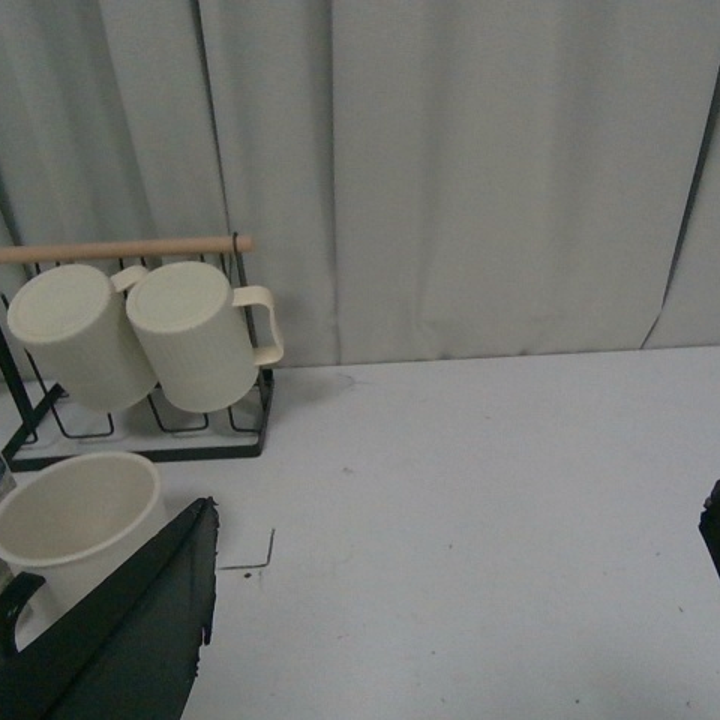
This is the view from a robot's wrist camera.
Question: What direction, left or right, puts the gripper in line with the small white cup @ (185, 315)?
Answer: left

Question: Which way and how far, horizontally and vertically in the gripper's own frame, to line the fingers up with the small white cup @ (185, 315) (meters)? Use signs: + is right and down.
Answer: (-0.152, 0.109)

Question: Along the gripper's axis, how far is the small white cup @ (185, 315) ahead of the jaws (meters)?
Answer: 0.306

